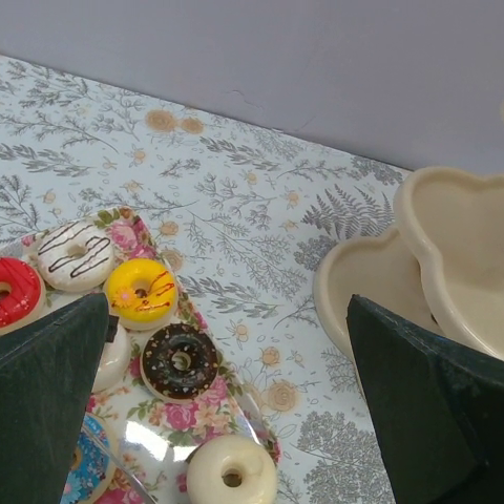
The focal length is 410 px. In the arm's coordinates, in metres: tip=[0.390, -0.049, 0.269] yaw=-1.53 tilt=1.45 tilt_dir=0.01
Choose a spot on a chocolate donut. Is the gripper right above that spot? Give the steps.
Chocolate donut: at (171, 382)
Spot straight below the gripper: (151, 424)
Offset right in the picture ≈ 0.010 m
Offset up in the picture ≈ 0.029 m
Picture right, in the arm's axes = (cos(yaw), sin(yaw)) = (cos(-1.53), sin(-1.53)) = (0.041, -0.999)
Picture up, in the arm's axes = (-sin(yaw), cos(yaw)) = (0.999, 0.041)
Move = offset right · picture right + offset up · picture up = 0.010 · (0.041, -0.999) + 0.029 · (0.999, 0.041) = (0.029, -0.009) m
New position = tip + move = (0.390, -0.049) + (0.029, -0.009) = (0.419, -0.058) m
Length of the move = √(0.029² + (-0.009)²) = 0.030 m
Lined up (within 0.02 m)? 0.030 ≥ 0.02, so no
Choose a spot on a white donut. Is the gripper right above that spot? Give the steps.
White donut: at (232, 469)
Spot straight below the gripper: (151, 424)
Offset right in the picture ≈ 0.063 m
Offset up in the picture ≈ -0.035 m
Picture right, in the arm's axes = (cos(yaw), sin(yaw)) = (cos(-1.53), sin(-1.53)) = (0.041, -0.999)
Picture up, in the arm's axes = (-sin(yaw), cos(yaw)) = (0.999, 0.041)
Move = offset right · picture right + offset up · picture up = 0.063 · (0.041, -0.999) + (-0.035) · (0.999, 0.041) = (-0.032, -0.064) m
New position = tip + move = (0.390, -0.049) + (-0.032, -0.064) = (0.358, -0.113) m
Length of the move = √((-0.032)² + (-0.064)²) = 0.072 m
Lined up (within 0.02 m)? 0.072 ≥ 0.02, so no
